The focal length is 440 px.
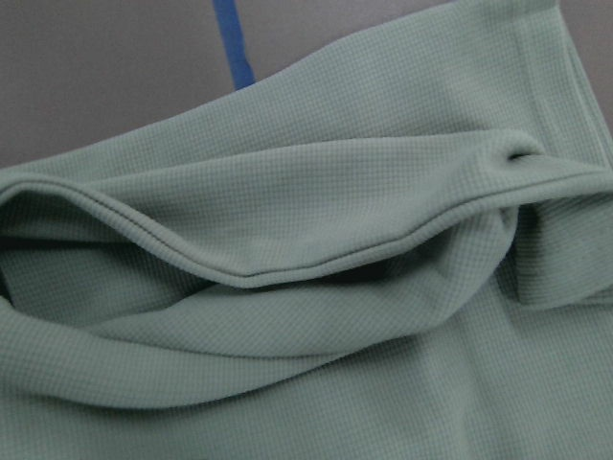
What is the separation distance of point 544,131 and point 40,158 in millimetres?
222

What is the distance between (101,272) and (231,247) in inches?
2.17

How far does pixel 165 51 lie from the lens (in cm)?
19.9

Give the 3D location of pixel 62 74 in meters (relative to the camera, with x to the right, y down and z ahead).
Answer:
(-0.110, -0.069, 0.198)

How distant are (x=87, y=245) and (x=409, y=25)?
0.554 feet

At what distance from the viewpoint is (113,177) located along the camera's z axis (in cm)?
18.8

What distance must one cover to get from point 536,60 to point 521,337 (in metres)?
0.120

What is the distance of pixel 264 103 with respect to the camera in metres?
0.195

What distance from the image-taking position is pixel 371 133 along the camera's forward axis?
0.635 feet

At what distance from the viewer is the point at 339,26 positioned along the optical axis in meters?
0.200

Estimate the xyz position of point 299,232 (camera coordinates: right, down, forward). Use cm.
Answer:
(-0.3, 0.2, 18.0)

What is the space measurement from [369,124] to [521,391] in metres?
0.130

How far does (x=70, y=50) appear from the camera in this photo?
0.652 ft

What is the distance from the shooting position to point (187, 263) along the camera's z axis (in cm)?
17.1

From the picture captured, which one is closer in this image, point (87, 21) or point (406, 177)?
point (406, 177)

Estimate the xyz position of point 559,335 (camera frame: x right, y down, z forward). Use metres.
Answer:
(0.106, 0.045, 0.186)

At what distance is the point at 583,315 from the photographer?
0.186 metres

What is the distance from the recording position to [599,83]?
0.642 feet

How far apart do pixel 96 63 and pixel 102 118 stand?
2.5 centimetres
